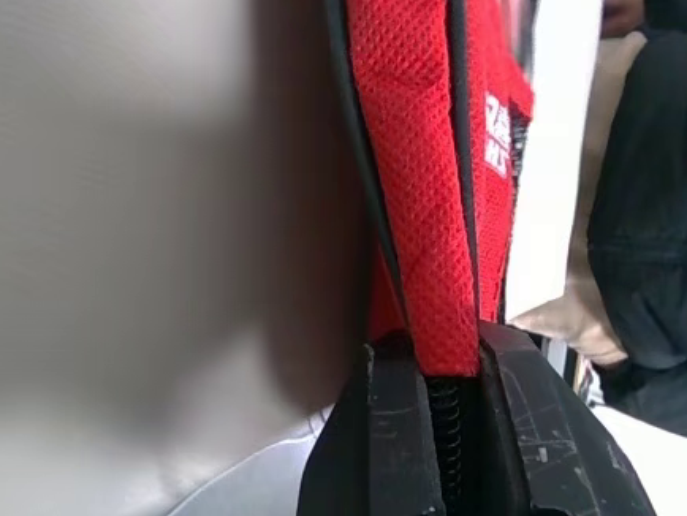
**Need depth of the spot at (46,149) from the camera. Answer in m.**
0.074 m

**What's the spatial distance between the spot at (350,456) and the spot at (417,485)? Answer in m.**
0.008 m

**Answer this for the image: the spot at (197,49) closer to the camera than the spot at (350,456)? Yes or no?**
no

